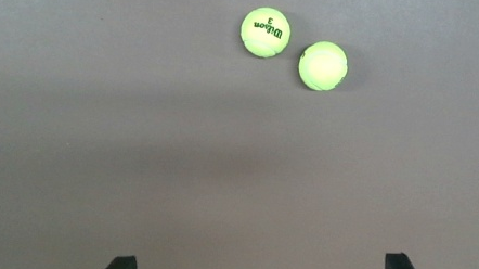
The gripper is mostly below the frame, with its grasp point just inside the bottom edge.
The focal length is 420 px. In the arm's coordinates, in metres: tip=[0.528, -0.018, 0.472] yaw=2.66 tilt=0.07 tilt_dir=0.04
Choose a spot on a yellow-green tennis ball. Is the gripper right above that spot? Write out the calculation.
Yellow-green tennis ball: pixel (263, 26)
Where the gripper would land: (299, 100)
Error right in the picture ≈ -0.045 m
Error up in the picture ≈ 0.108 m
Picture right, in the arm's axes = (cos(yaw), sin(yaw)) = (cos(2.66), sin(2.66)) = (-0.886, 0.463)
Picture up, in the arm's axes = (-sin(yaw), cos(yaw)) = (-0.463, -0.886)
Move = error right × picture right + error up × picture up = -0.045 × (-0.886, 0.463) + 0.108 × (-0.463, -0.886) = (-0.010, -0.117) m
New position = tip + move = (0.528, -0.018) + (-0.010, -0.117) = (0.518, -0.135) m
Distance to move = √((-0.010)² + (-0.117)²) = 0.117 m
Lined up (within 0.02 m)? 0.117 ≥ 0.02, so no
